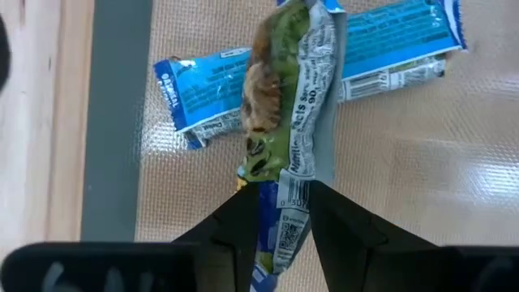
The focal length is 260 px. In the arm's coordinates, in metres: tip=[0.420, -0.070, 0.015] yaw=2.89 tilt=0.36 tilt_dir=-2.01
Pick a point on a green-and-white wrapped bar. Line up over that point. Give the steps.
Green-and-white wrapped bar: pixel (288, 138)
Where the gripper would land: (285, 194)
Offset right in the image: about -0.001 m
Offset up in the image: about 0.024 m
Image right, in the arm's axes = (cos(yaw), sin(yaw)) = (cos(2.89), sin(2.89)) = (-0.969, 0.249)
Image up, in the arm's axes = (-sin(yaw), cos(yaw)) = (-0.249, -0.969)
Move = offset right * image right + offset up * image up = -0.001 * (-0.969, 0.249) + 0.024 * (-0.249, -0.969) = (-0.005, -0.024) m
New position = tip + move = (0.420, -0.070) + (-0.005, -0.024) = (0.415, -0.094) m
Distance to move = sqrt((-0.005)^2 + (-0.024)^2) = 0.025 m
Lined up already (within 0.02 m)? 0.025 >= 0.02, so no
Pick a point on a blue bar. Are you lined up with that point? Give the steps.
Blue bar: pixel (385, 45)
Where the gripper would land: (285, 194)
Offset right in the image: about 0.042 m
Offset up in the image: about 0.063 m
Image right, in the arm's axes = (cos(yaw), sin(yaw)) = (cos(2.89), sin(2.89)) = (-0.969, 0.249)
Image up, in the arm's axes = (-sin(yaw), cos(yaw)) = (-0.249, -0.969)
Move = offset right * image right + offset up * image up = 0.042 * (-0.969, 0.249) + 0.063 * (-0.249, -0.969) = (-0.056, -0.051) m
New position = tip + move = (0.420, -0.070) + (-0.056, -0.051) = (0.364, -0.121) m
Distance to move = sqrt((-0.056)^2 + (-0.051)^2) = 0.076 m
Lined up (within 0.02 m)? 0.076 >= 0.02, so no
